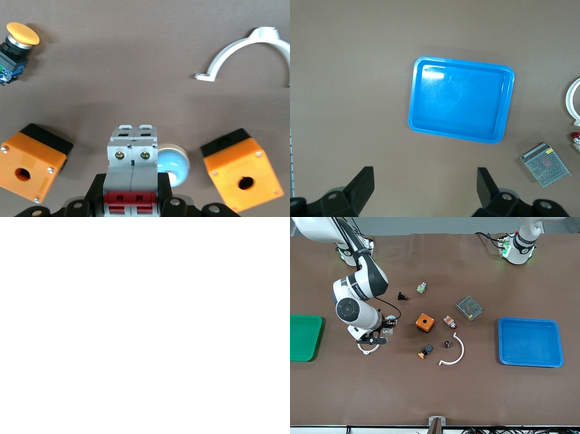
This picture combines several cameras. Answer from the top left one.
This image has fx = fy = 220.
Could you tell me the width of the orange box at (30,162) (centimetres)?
8.0cm
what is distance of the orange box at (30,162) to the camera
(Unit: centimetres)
28.8cm
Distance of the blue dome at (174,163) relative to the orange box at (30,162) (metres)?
0.192m
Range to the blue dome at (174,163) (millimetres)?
313mm
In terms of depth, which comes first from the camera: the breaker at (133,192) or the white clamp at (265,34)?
the breaker
